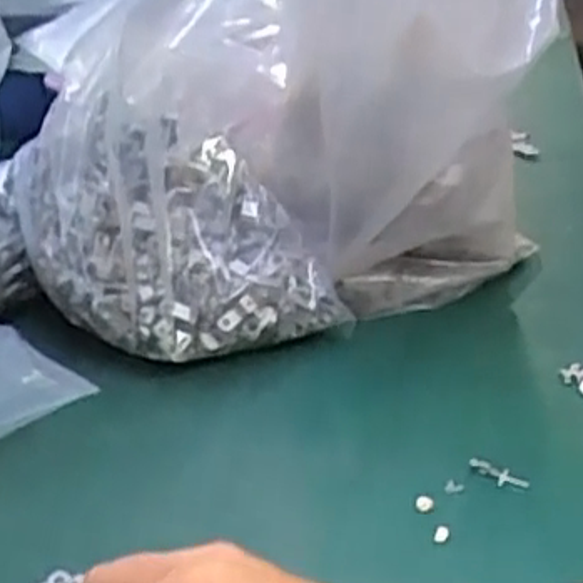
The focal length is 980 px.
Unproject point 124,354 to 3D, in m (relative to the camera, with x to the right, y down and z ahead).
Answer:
(-0.096, 0.036, 0.570)

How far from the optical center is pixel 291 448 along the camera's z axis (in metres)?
0.506

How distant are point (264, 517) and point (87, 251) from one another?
0.637ft

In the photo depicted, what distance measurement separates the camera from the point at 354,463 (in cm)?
49.9

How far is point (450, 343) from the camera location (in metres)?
0.598

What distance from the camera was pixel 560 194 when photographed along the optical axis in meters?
0.747

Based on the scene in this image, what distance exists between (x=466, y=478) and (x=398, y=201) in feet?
0.605

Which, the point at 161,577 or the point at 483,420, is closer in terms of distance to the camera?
the point at 161,577

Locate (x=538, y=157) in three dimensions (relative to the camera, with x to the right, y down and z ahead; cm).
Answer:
(20.1, -10.9, 79.4)

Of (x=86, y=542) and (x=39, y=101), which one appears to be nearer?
(x=86, y=542)

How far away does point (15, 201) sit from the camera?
61.7 cm

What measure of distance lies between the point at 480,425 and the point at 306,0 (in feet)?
0.852

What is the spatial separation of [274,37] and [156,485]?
0.283 metres

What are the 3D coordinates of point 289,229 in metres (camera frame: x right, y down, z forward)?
(-0.001, -0.037, 0.591)

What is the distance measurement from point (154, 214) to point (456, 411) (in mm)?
207

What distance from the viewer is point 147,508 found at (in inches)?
18.81

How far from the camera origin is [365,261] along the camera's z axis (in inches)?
23.69

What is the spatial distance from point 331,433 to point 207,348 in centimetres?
9.2

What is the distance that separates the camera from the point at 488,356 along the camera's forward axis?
0.585 meters

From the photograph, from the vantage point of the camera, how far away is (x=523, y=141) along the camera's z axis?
810 millimetres

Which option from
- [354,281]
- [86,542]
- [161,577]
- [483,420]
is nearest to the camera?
[161,577]

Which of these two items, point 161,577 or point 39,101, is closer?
point 161,577

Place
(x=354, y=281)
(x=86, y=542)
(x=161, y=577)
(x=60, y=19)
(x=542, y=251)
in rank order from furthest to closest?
(x=60, y=19), (x=542, y=251), (x=354, y=281), (x=86, y=542), (x=161, y=577)
